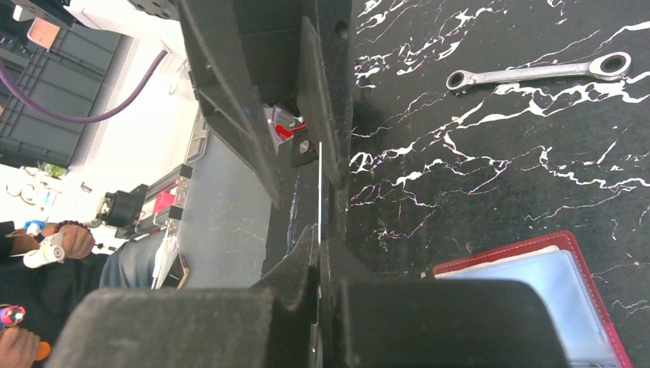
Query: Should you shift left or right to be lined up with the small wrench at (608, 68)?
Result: right
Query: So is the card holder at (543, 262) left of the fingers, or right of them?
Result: right
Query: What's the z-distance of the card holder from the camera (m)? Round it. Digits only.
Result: 0.22
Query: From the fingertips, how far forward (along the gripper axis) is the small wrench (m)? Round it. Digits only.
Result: 0.13
